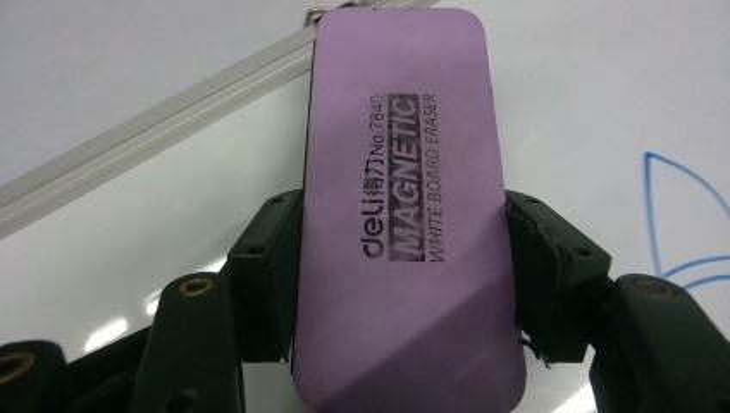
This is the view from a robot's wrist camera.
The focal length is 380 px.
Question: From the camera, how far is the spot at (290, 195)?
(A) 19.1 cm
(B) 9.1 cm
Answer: (B) 9.1 cm

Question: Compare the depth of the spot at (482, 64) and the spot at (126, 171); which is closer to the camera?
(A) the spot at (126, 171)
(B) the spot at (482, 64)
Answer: (B) the spot at (482, 64)

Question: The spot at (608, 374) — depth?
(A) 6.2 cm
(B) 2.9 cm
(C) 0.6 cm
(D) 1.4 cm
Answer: (A) 6.2 cm

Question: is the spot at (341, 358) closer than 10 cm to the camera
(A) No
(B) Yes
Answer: (B) Yes

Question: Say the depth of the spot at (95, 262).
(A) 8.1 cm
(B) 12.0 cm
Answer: (B) 12.0 cm

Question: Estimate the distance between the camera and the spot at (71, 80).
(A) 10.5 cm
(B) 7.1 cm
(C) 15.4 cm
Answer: (C) 15.4 cm

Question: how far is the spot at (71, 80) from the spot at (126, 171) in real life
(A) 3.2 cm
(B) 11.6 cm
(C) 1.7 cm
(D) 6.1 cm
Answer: (D) 6.1 cm

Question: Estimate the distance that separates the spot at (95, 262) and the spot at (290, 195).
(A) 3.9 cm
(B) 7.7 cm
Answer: (B) 7.7 cm

